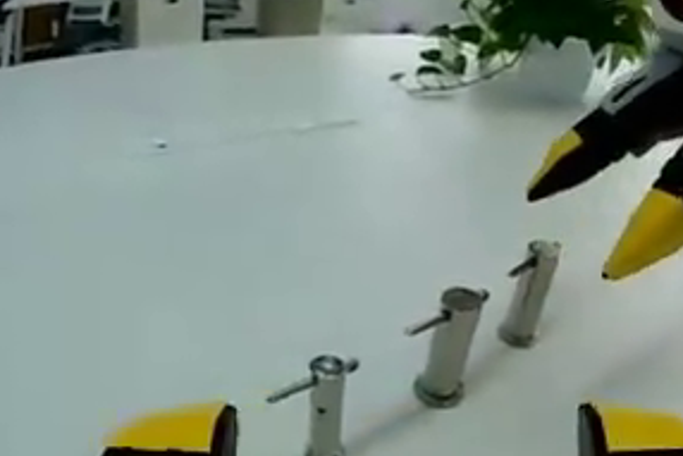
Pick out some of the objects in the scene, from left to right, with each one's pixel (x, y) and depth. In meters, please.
silver metal cylinder: [440, 383], 0.240 m
silver metal cylinder: [536, 273], 0.275 m

